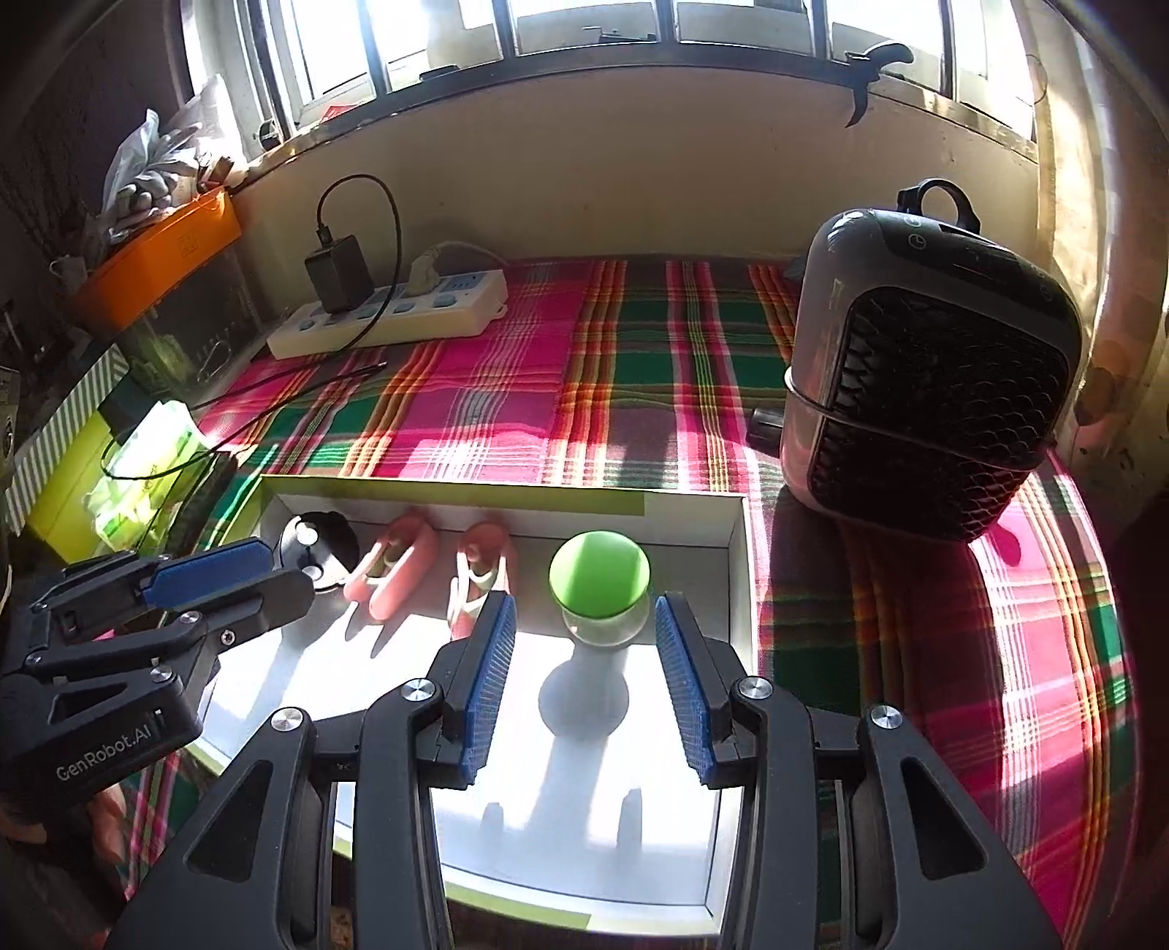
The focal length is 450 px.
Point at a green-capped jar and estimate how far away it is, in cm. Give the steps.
Pixel: (600, 584)
Edge pixels: (551, 590), (649, 588)
Span in the image = sqrt((649 - 551)**2 + (590 - 588)**2) = 98 px
Actual span ~ 3.3 cm
Distance from the camera = focal length * actual span / span in the image = 450 * 3.3 / 98 = 15.2 cm
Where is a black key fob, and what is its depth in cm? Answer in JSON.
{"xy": [311, 545], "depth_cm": 18.7}
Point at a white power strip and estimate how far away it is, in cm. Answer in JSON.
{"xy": [391, 316], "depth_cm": 32.9}
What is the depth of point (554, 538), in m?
0.194
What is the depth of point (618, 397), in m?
0.256
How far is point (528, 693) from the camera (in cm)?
15.4
